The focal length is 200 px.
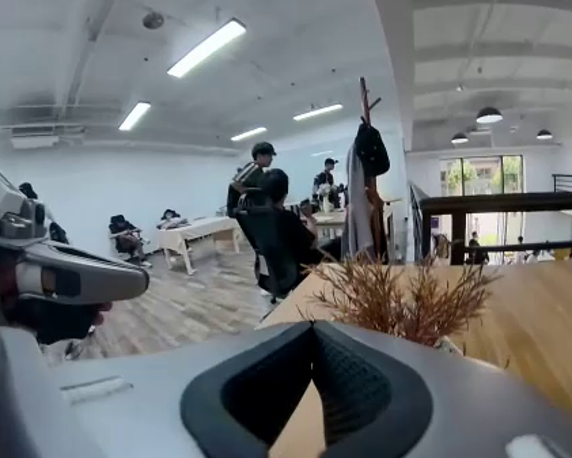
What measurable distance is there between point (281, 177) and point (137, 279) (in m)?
1.321

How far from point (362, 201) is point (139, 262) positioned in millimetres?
5117

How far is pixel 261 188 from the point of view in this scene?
1.416m

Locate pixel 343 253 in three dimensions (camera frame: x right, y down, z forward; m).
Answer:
(0.347, 0.152, 1.221)

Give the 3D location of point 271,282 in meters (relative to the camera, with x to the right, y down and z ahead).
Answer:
(-0.119, 0.406, 1.564)

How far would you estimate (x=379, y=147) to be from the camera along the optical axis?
92.4 cm

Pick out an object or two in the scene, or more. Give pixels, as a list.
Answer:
- flower (408, 299)

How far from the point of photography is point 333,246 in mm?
1550

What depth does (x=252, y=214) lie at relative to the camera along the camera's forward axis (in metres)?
1.438

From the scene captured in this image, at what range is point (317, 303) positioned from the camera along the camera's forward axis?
2.024ft

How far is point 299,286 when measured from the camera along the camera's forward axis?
30.08 inches

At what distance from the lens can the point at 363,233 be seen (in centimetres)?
111.4

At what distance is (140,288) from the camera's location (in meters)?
0.170
